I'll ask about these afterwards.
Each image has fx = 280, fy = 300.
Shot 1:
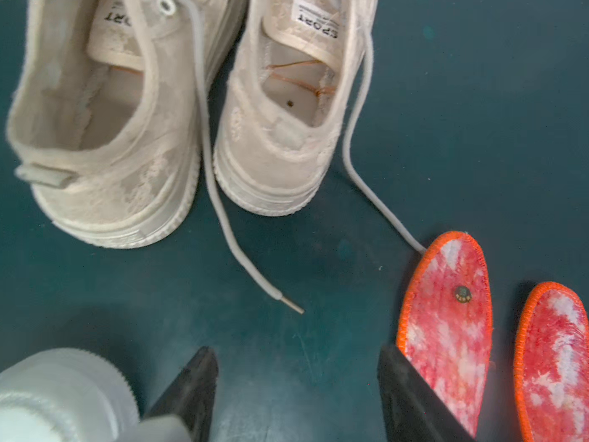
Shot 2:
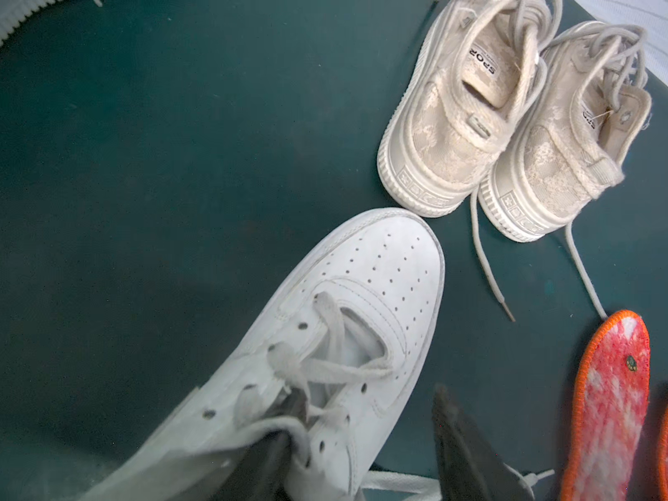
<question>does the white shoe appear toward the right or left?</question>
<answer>right</answer>
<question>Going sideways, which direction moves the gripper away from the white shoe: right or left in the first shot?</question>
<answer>right</answer>
